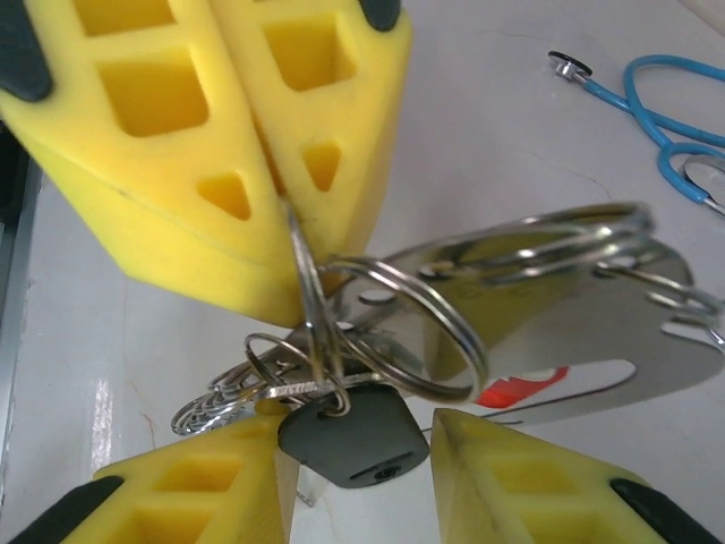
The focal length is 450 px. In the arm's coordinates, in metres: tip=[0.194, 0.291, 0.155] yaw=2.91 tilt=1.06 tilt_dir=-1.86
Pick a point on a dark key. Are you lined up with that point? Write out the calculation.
Dark key: pixel (364, 448)
Spot straight below the gripper: (366, 431)
Gap right in the picture ≈ -0.001 m
Gap up in the picture ≈ -0.004 m
Picture right, in the arm's axes = (cos(yaw), sin(yaw)) = (cos(2.91), sin(2.91)) = (-0.973, 0.230)
Picture up, in the arm's axes = (-sin(yaw), cos(yaw)) = (-0.230, -0.973)
Move = gap right × picture right + gap up × picture up = -0.001 × (-0.973, 0.230) + (-0.004) × (-0.230, -0.973) = (0.002, 0.004) m
New position = tip + move = (0.194, 0.291) + (0.002, 0.004) = (0.196, 0.295) m
Length of the move = √(0.002² + 0.004²) = 0.004 m
Lined up (within 0.02 m)? 0.004 < 0.02, so yes
